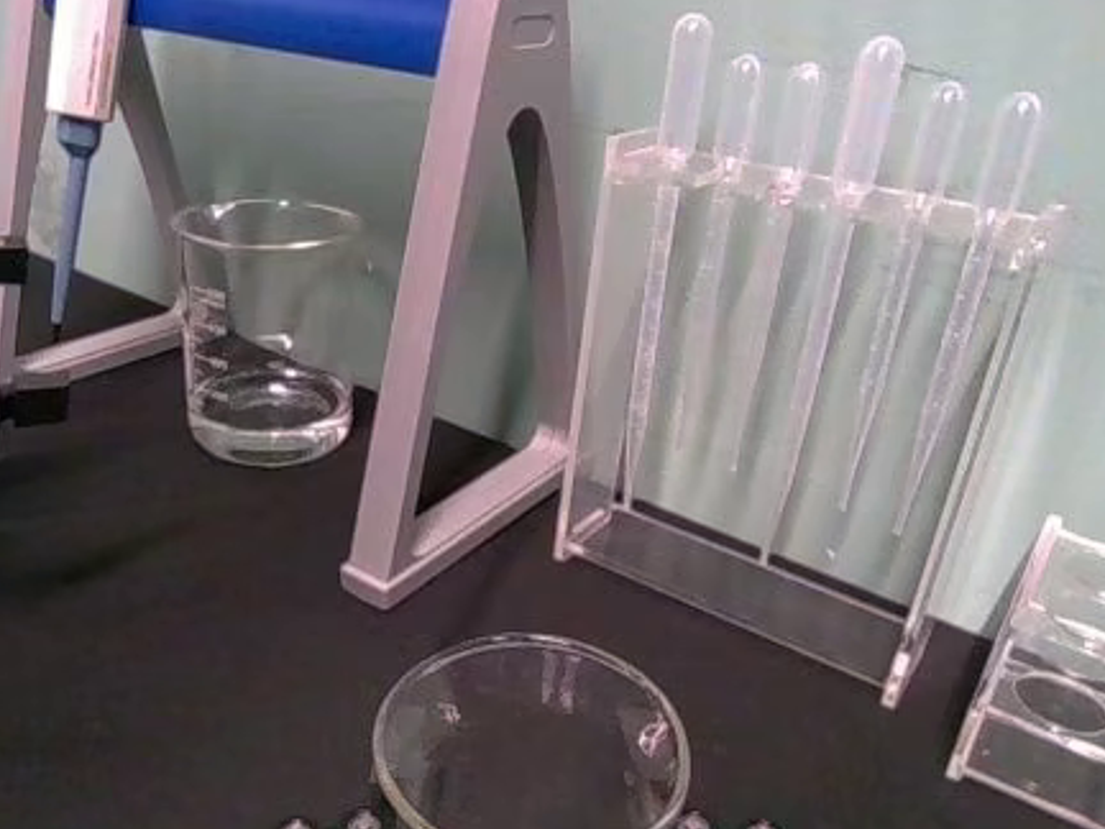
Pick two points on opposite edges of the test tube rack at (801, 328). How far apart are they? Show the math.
Actual span ≈ 22.9 cm
Edge pixels: (697, 606), (881, 39)
Span in the image = √((881 - 697)² + (606 - 39)²) = 596 px
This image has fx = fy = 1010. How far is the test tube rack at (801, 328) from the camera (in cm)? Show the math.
Depth = focal length × actual span / span in the image = 1010 × 22.9 / 596 = 38.8 cm
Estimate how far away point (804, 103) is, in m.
0.349
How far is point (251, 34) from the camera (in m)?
0.428
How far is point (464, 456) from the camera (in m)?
0.541
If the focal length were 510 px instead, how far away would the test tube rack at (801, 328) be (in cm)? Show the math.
Depth = focal length × actual span / span in the image = 510 × 22.9 / 596 = 19.6 cm
